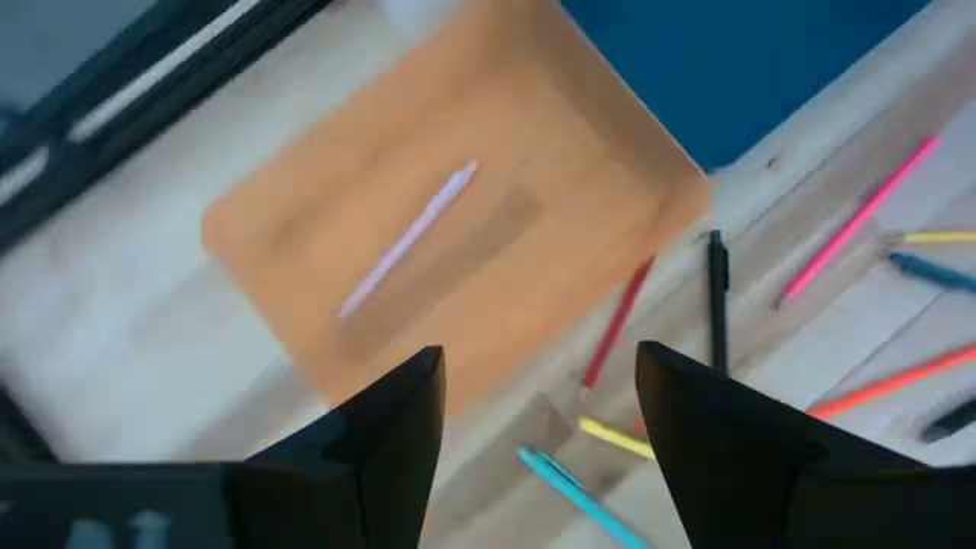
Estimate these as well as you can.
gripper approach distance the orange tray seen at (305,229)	246 mm
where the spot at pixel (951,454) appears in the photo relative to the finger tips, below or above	below
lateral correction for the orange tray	left
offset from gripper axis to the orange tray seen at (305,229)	left: 145 mm; down: 31 mm
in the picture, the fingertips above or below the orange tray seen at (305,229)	below
